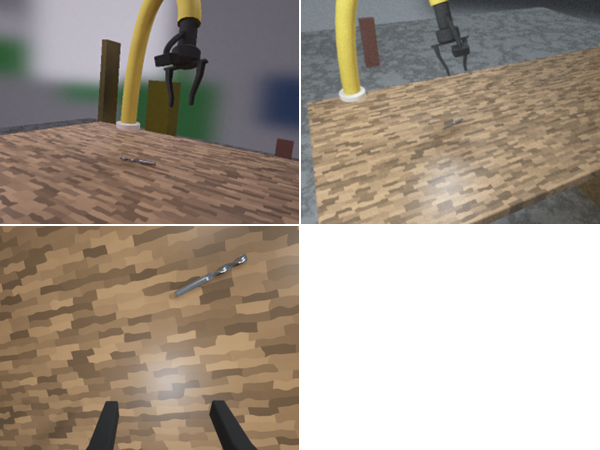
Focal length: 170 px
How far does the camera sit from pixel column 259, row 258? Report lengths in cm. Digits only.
18.4
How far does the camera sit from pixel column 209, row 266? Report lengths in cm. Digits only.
19.4
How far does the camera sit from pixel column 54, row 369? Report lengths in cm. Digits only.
25.4
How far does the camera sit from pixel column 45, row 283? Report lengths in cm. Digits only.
23.5
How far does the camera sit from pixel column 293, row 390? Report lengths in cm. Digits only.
19.8
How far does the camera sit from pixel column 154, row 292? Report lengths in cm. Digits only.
21.0
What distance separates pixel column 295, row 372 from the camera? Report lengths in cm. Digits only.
19.5
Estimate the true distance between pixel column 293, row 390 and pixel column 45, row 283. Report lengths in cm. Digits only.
34.4
